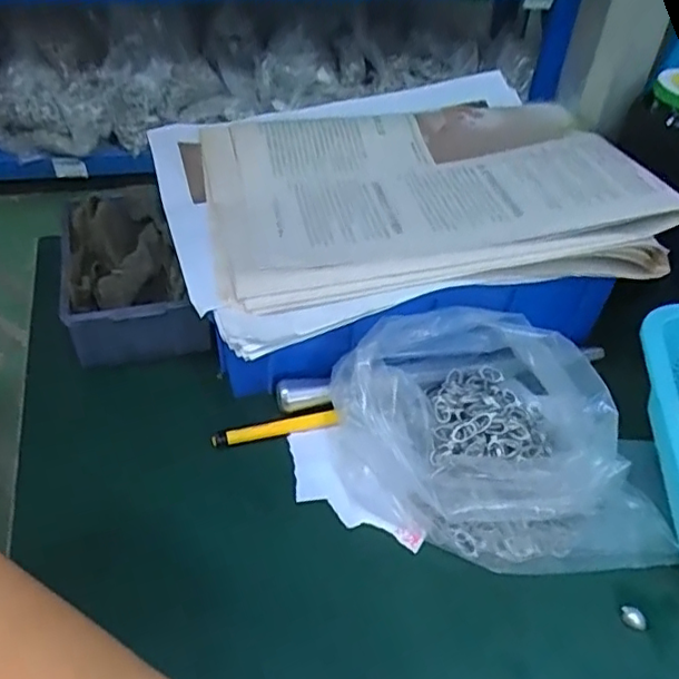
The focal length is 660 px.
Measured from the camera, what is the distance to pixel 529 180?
42.9cm

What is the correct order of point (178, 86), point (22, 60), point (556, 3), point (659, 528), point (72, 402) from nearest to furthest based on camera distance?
point (659, 528) < point (72, 402) < point (556, 3) < point (178, 86) < point (22, 60)

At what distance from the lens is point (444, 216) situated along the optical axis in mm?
402

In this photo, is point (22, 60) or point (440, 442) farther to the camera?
point (22, 60)

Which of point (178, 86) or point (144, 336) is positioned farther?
point (178, 86)

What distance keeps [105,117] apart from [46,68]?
0.303 m

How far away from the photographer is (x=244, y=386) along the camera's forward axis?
17.31 inches

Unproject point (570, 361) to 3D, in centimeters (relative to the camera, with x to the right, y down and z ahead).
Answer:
(14.3, 1.4, 41.2)

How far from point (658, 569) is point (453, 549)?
0.377ft

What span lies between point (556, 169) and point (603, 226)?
6.5 cm

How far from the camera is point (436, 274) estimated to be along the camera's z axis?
0.375m

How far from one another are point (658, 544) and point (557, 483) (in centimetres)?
6.8

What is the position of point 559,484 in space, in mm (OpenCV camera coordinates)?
(125, 82, 374)

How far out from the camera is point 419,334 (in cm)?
40.3

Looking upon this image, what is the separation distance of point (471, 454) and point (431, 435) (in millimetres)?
26

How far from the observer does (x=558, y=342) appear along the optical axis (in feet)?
1.336

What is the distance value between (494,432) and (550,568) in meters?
0.081

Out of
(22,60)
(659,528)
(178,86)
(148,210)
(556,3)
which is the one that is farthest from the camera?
(22,60)

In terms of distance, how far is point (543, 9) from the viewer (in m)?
1.589

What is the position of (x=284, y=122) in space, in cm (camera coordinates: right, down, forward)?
(-4.1, -16.0, 49.5)

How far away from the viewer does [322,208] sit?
0.403m

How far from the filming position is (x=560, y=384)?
42.3cm

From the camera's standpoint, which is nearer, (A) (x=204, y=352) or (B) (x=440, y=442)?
(B) (x=440, y=442)
